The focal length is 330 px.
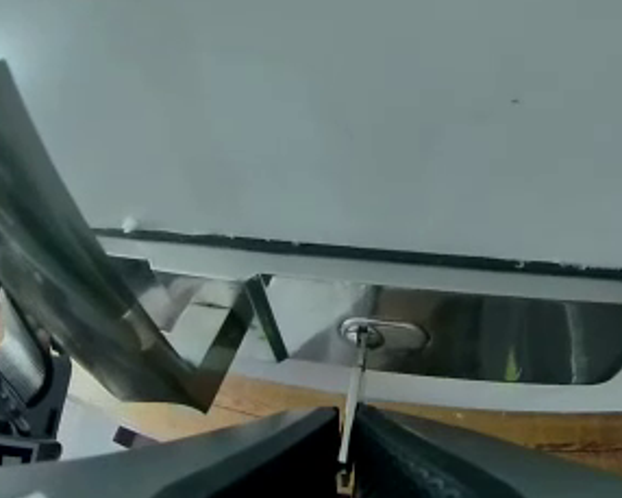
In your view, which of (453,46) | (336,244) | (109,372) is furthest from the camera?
(336,244)

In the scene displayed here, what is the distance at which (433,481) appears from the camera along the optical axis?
6.6 cm

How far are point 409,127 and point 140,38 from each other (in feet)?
0.269

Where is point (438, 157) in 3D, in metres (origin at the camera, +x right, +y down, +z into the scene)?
(0.033, -0.024, 0.080)

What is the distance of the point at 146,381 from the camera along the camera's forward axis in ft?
0.305

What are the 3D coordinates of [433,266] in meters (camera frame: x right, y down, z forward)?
(0.040, 0.006, 0.102)

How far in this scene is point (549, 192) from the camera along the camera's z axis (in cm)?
7.4

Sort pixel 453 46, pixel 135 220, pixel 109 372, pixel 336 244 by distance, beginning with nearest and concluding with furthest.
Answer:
pixel 453 46 → pixel 109 372 → pixel 336 244 → pixel 135 220

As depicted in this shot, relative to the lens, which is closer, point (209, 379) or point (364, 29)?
point (364, 29)

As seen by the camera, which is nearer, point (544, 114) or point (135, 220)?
point (544, 114)

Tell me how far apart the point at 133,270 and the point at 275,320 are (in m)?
0.071

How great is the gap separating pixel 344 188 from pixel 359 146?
0.047 feet

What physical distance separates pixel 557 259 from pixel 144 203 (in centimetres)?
15.3

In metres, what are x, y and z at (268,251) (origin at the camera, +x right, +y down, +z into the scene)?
(-0.016, 0.001, 0.120)

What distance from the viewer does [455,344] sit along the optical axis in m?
0.117

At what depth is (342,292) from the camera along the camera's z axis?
4.49 inches

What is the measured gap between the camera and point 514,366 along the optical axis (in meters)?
0.117

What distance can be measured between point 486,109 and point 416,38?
0.023 metres

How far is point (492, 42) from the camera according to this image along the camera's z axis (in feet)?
0.191

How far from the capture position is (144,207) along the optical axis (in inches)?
5.18

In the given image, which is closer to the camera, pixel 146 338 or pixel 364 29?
pixel 364 29

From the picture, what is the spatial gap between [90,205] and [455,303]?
0.540 feet

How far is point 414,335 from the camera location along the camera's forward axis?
0.396 ft
